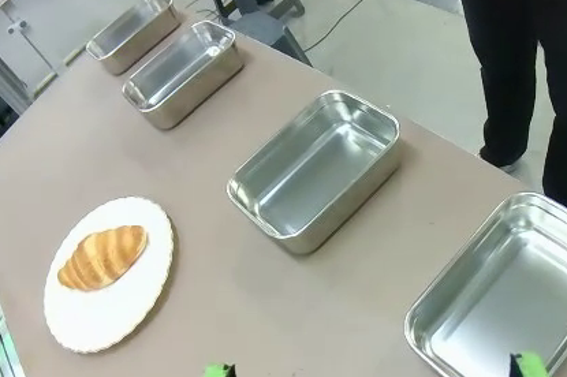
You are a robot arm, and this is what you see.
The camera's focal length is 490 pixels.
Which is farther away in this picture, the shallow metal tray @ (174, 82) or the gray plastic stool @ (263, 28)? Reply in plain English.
The gray plastic stool sits farther back.
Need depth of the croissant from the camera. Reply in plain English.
Close to 22.2 inches.
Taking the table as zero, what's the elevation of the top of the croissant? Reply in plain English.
Its top is 1.8 inches up.
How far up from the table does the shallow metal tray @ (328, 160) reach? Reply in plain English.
I'd say 2.1 inches.
